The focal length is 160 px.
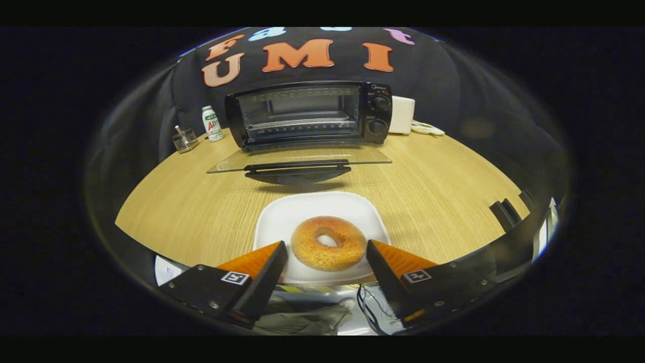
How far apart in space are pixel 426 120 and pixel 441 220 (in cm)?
102.1

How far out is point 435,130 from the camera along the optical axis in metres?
0.496

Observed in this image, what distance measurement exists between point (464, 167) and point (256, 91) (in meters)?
0.535

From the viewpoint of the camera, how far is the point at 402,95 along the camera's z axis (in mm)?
768

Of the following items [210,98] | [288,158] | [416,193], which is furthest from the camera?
[210,98]

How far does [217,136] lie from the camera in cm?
52.4

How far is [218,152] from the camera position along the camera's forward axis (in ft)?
1.421

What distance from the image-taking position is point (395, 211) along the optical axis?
0.221m

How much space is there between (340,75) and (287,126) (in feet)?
2.448

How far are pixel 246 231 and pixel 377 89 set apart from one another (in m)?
0.369

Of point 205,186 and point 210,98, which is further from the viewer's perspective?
point 210,98

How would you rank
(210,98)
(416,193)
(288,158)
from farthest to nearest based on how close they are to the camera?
(210,98), (288,158), (416,193)

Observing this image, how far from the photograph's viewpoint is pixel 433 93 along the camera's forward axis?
0.709 meters

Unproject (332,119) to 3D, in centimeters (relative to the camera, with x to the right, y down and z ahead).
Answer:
(1.4, -17.9, 34.3)

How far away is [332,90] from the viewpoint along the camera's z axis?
303 millimetres

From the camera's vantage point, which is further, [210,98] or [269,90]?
[210,98]

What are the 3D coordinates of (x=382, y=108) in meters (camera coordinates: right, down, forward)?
(0.115, -0.190, 0.291)

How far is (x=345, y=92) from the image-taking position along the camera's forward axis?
1.026 ft

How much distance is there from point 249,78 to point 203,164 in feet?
2.565

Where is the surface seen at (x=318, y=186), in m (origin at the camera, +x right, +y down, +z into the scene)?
(-0.014, -0.004, 0.275)

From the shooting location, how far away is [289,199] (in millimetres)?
225

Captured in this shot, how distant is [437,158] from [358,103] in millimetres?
251

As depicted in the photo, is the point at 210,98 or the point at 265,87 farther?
the point at 210,98
